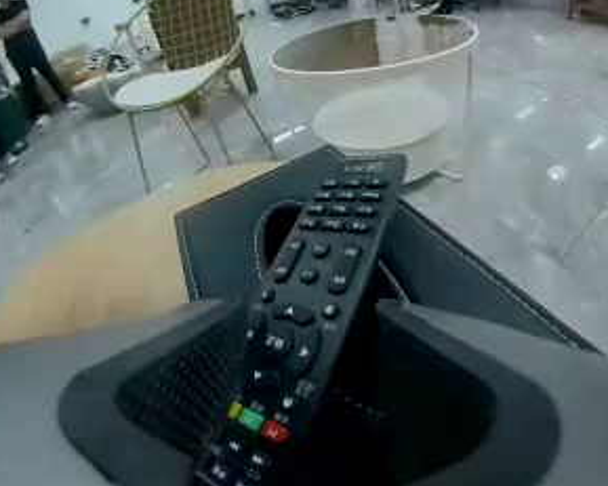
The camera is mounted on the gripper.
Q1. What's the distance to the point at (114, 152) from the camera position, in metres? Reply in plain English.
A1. The distance from the camera to the point at (114, 152) comes out to 1.72 m.

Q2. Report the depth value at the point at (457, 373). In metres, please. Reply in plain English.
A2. Looking through the camera, the point at (457, 373) is about 0.08 m away.

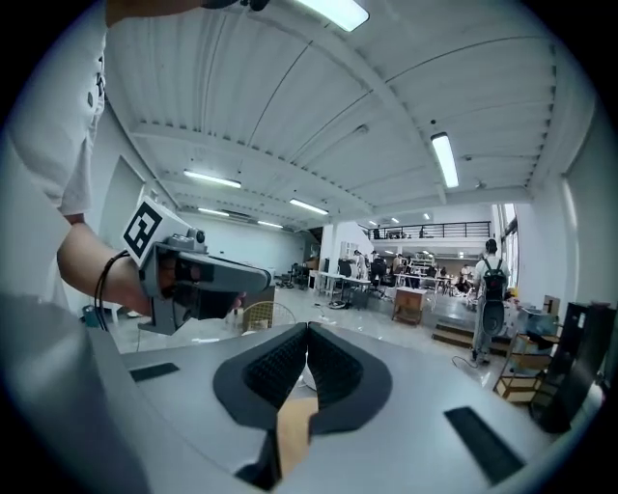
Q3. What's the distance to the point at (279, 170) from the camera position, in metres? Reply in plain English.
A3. The distance from the camera to the point at (279, 170) comes out to 2.29 m.

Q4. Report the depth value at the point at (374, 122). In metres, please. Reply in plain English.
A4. Looking through the camera, the point at (374, 122) is about 1.30 m away.

